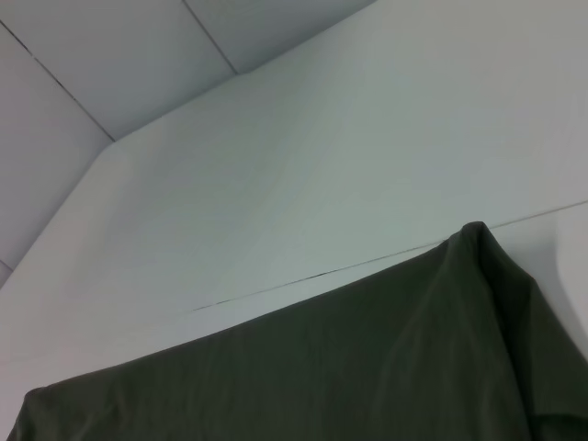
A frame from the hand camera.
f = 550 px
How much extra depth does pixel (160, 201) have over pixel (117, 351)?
24.5 cm

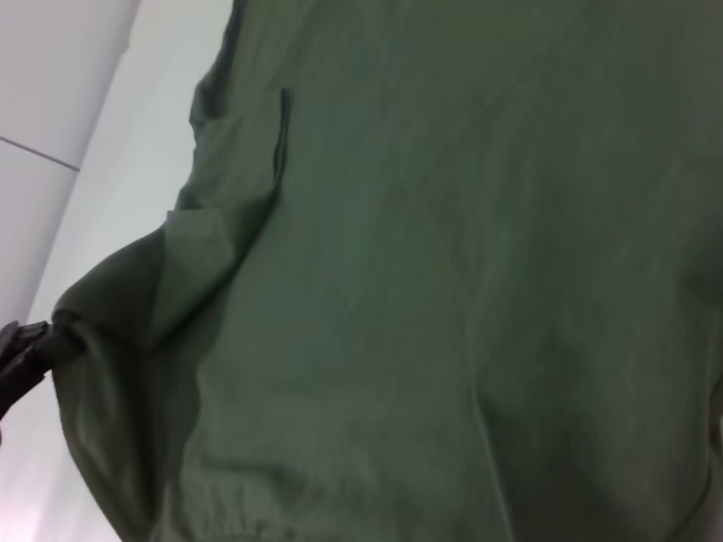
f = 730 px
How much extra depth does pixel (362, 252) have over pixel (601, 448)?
14.0 cm

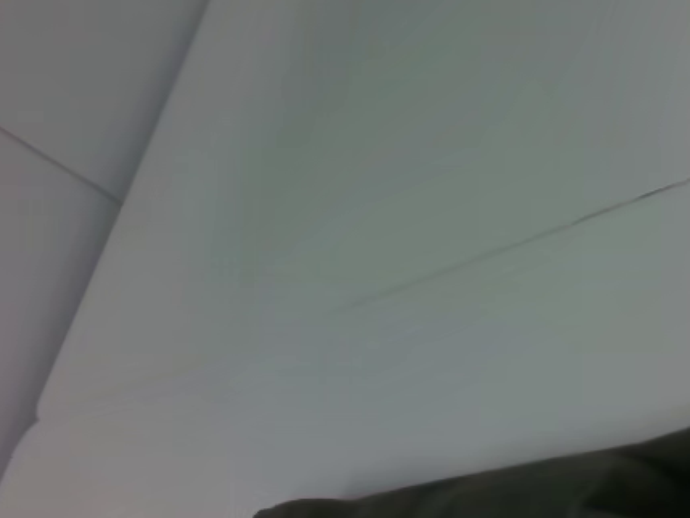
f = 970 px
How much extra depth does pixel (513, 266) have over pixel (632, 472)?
14.3 cm

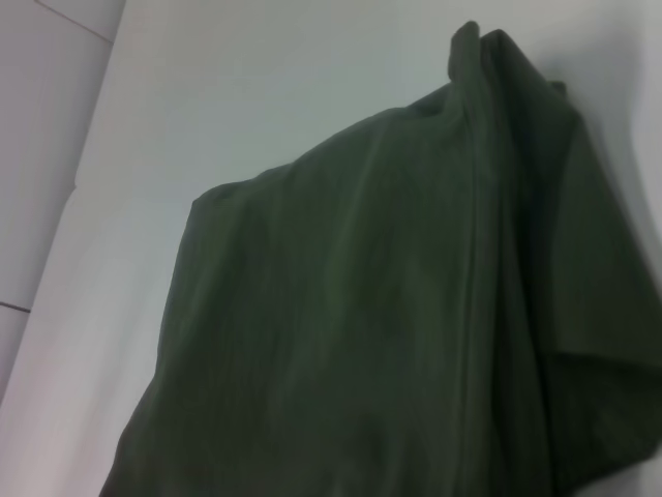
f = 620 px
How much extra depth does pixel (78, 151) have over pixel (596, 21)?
58.1 cm

